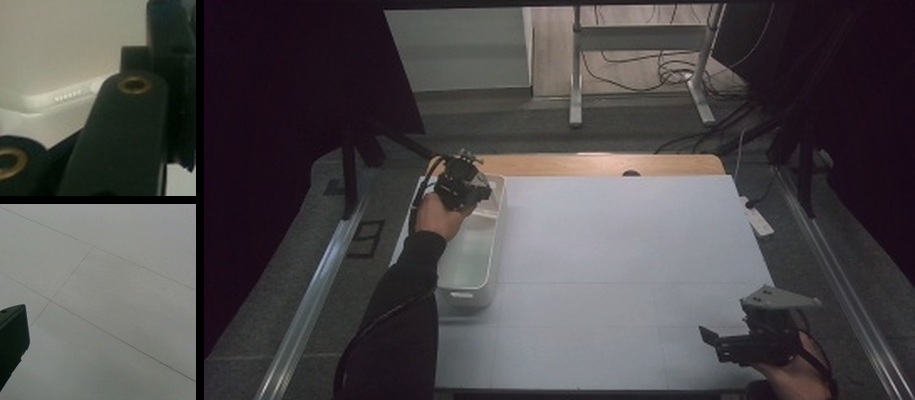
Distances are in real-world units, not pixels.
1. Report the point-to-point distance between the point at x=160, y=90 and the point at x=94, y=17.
approximately 7.8 centimeters
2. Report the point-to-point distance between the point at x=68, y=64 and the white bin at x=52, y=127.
approximately 4.4 centimeters
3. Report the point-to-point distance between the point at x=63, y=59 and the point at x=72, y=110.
approximately 4.1 centimeters
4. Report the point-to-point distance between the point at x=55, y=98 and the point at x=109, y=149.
approximately 14.2 centimeters
